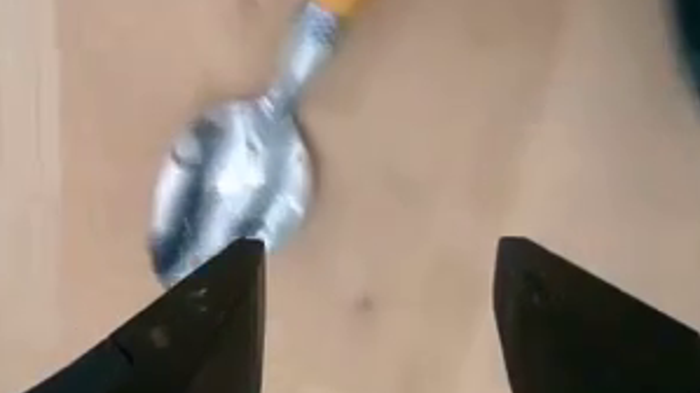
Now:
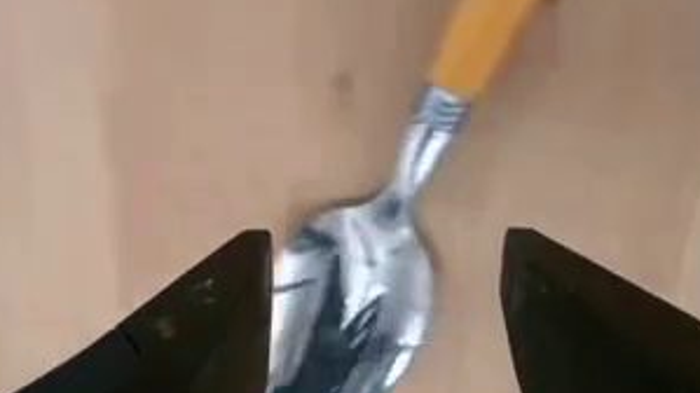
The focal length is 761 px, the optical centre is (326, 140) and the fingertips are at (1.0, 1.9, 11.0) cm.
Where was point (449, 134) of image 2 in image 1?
[328, 45]
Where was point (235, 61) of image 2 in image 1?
out of view
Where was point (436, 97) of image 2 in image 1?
[316, 13]
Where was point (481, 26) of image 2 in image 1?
out of view
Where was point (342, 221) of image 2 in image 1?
[232, 113]
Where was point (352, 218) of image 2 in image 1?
[241, 111]
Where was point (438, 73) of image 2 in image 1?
out of view
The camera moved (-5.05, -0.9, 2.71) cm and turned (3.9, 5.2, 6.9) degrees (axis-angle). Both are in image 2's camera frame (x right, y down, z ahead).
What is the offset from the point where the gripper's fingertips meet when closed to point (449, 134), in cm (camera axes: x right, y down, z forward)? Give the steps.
Match in image 1: (328, 45)
Lens distortion: small
With the camera's turn undone = (328, 45) rotated by (-3.9, -5.2, -6.9) degrees = (251, 101)
Shift in x = 251 - 449 = -198 px
Pixels from centre = 251 - 326 = -75 px
Depth = (focal length * move right - pixels from centre * move ahead) / shift = (761 * (-5.05) - (-75) * 2.71) / (-198) = (-3843.05 - (-203.25)) / (-198) = -3639.8 / (-198) = 18.4 cm
Right of the camera = (x - centre x) * depth / focal length = (449 - 326) * 18.4 / 761 = 3.0 cm
Down from the camera = (y - centre y) * depth / focal length = (134 - 140) * 18.4 / 761 = -0.1 cm
From the fingertips = (right, down, depth) - fingertips = (3.0, -0.1, 18.4) - (1.0, 1.9, 11.0) = (2.0, -2.0, 7.4) cm
Would the fingertips close on that exact spot? no
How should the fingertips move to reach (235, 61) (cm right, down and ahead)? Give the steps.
Match in image 1: out of view, so can't triangulate
Estimated depth: about 19.2 cm
Right of the camera = (x - centre x) * depth / focal length = (235 - 326) * 19.2 / 761 = -2.3 cm
Down from the camera = (y - centre y) * depth / focal length = (61 - 140) * 19.2 / 761 = -2.0 cm
From the fingertips = (right, down, depth) - fingertips = (-2.3, -2.0, 19.2) - (1.0, 1.9, 11.0) = (-3.3, -3.9, 8.2) cm
Would the fingertips close on that exact spot? no
